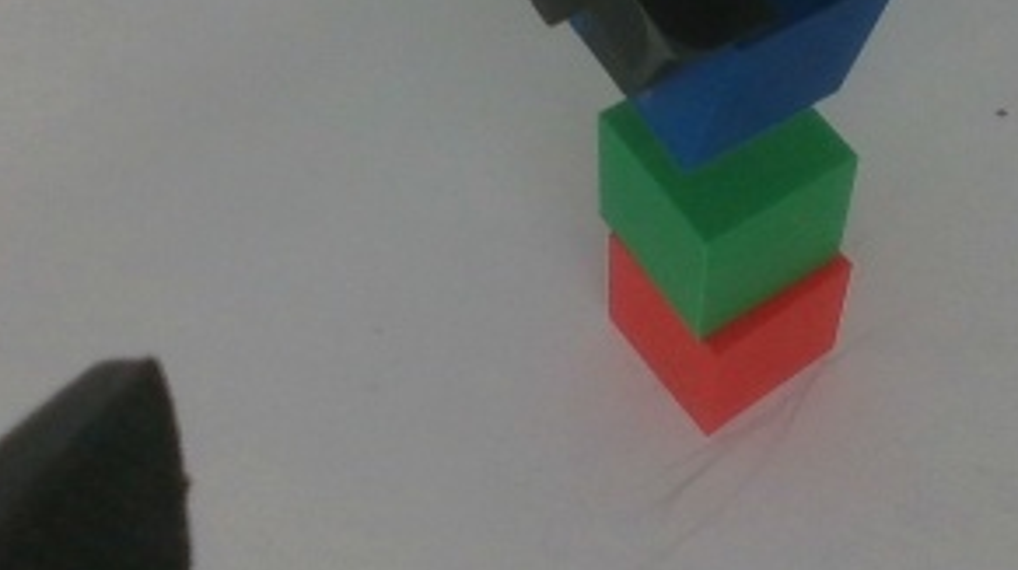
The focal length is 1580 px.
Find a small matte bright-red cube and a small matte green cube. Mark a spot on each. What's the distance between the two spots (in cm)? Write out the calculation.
Small matte bright-red cube: at (732, 368), depth ~ 45.2 cm
Small matte green cube: at (732, 225), depth ~ 39.6 cm
Offset in the image plane ~ 4.7 cm
Depth offset = 45.2 - 39.6 = 5.6 cm
Total distance = sqrt(offset in the image plane**2 + depth offset**2) = sqrt(4.7**2 + 5.6**2) = 7.3 cm
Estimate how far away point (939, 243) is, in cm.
51.9
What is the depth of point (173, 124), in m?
0.560
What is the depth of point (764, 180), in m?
0.403
